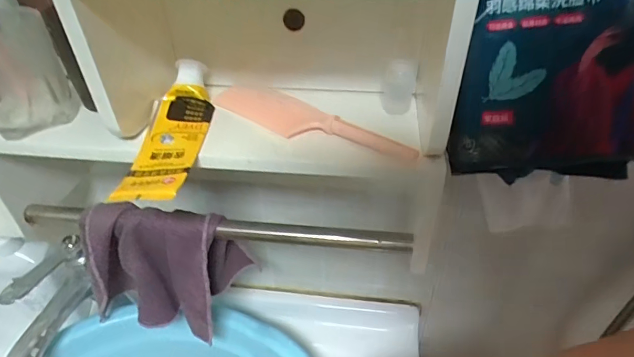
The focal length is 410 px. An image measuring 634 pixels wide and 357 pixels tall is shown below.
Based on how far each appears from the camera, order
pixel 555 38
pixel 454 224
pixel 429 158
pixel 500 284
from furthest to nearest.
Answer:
pixel 500 284
pixel 454 224
pixel 429 158
pixel 555 38

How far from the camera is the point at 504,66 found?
0.261 metres

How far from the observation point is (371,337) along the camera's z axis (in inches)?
22.25

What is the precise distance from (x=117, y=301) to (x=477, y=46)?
47.3 centimetres

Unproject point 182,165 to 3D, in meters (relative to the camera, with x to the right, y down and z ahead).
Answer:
(-0.097, -0.010, 0.297)

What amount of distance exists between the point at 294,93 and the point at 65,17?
0.193m

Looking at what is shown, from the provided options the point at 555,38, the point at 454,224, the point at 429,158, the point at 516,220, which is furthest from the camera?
the point at 454,224

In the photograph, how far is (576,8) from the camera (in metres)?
0.243

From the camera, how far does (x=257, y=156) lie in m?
0.309

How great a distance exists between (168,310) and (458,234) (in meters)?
0.342

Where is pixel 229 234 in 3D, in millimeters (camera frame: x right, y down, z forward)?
(-82, 52, 381)

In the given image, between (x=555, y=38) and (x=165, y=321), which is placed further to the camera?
(x=165, y=321)

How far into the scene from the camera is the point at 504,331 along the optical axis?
574mm

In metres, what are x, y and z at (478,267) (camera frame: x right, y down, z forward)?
(0.209, 0.115, 0.526)

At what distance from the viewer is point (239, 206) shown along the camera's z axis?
50.3cm

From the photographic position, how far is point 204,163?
31.4 cm

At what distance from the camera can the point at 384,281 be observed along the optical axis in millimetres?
564

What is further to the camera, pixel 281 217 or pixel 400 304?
pixel 400 304

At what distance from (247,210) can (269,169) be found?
0.670 ft

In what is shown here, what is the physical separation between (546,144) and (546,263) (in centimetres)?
28.5

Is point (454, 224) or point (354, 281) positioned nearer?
point (454, 224)

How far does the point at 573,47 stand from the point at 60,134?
378mm

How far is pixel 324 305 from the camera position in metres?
0.583
